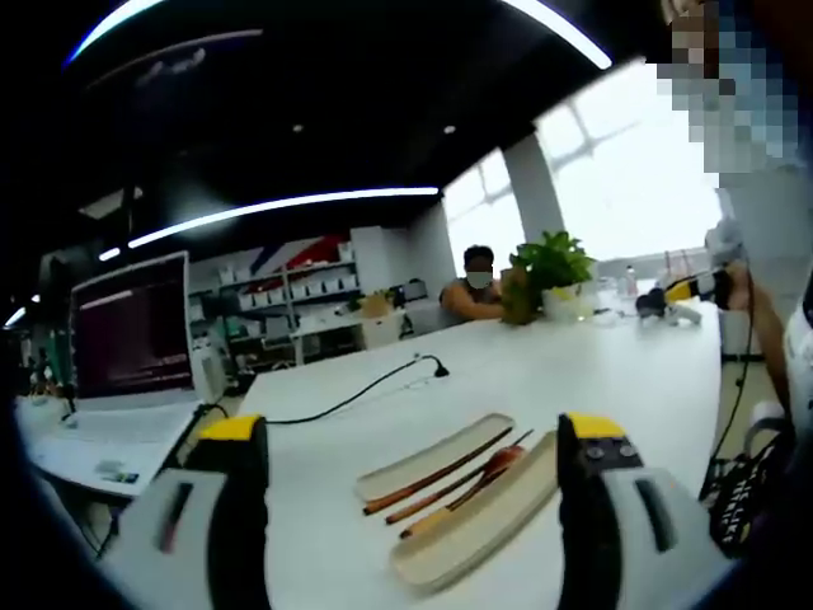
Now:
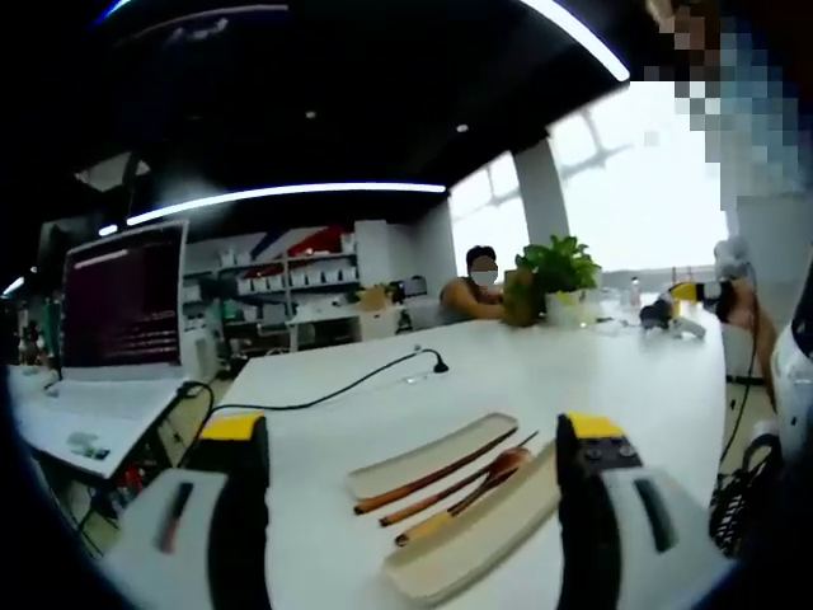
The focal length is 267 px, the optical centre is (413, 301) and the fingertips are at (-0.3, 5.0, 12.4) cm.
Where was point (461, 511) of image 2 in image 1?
[459, 507]
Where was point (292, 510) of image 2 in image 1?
[303, 514]
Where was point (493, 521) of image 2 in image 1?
[489, 513]
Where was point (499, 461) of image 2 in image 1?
[494, 460]
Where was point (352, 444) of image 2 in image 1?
[359, 451]
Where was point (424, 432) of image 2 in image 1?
[426, 436]
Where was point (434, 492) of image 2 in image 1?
[434, 491]
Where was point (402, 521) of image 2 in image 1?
[405, 519]
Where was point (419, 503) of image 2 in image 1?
[421, 502]
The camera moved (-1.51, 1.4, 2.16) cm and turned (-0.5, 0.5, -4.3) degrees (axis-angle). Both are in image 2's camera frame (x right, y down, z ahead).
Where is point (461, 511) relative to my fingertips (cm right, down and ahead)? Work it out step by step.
Match in image 1: (459, 507)
Lens distortion: too large to triangulate
Depth by eye: about 18.6 cm
Right of the camera: about 4.4 cm
Down from the camera: about 19.4 cm
Offset = (right, down, depth) - fingertips = (4.4, 19.4, 18.6) - (-0.3, 5.0, 12.4) = (4.7, 14.4, 6.2) cm
Would the fingertips close on that exact spot? no
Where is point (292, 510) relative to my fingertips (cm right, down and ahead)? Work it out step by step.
Match in image 1: (303, 514)
Lens distortion: too large to triangulate
Depth by eye: about 18.5 cm
Right of the camera: about -12.2 cm
Down from the camera: about 21.0 cm
Offset = (right, down, depth) - fingertips = (-12.2, 21.0, 18.5) - (-0.3, 5.0, 12.4) = (-11.9, 16.0, 6.1) cm
Would the fingertips close on that exact spot? no
